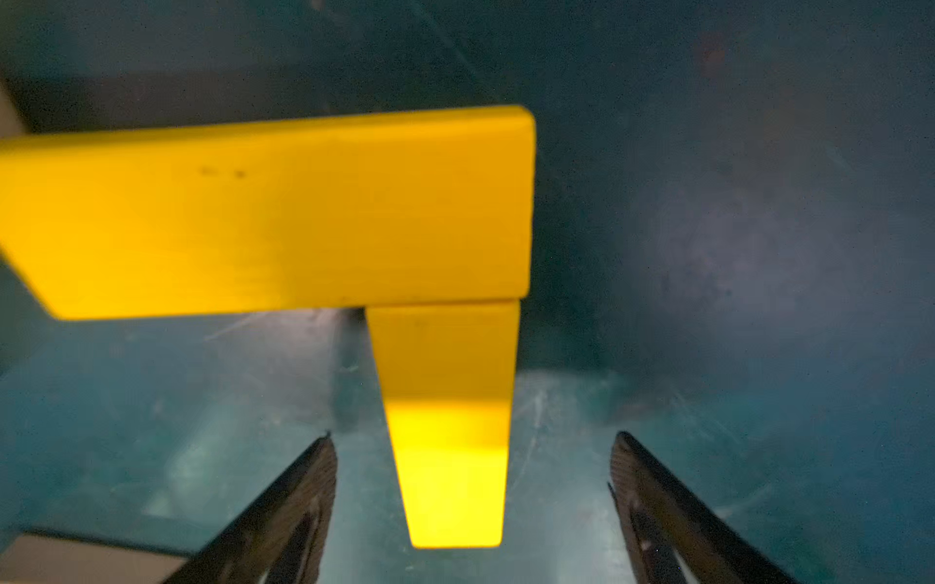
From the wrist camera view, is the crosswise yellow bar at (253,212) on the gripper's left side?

Yes.

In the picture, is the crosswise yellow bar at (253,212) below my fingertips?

No.

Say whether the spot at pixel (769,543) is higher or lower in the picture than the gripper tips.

Lower.

